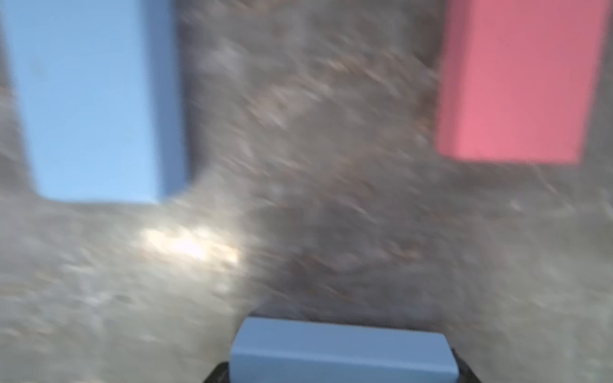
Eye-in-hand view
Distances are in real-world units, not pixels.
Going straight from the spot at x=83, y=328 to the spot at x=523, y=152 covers 13.0 cm.
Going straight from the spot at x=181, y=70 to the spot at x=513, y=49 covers 7.7 cm.
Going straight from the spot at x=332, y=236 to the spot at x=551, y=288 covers 6.8 cm.
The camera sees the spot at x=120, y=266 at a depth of 9.5 cm.
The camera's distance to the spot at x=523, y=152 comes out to 6.7 cm.
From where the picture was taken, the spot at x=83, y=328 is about 10.0 cm away.
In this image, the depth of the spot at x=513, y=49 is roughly 6.3 cm.
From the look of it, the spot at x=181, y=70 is 8.2 cm from the camera.
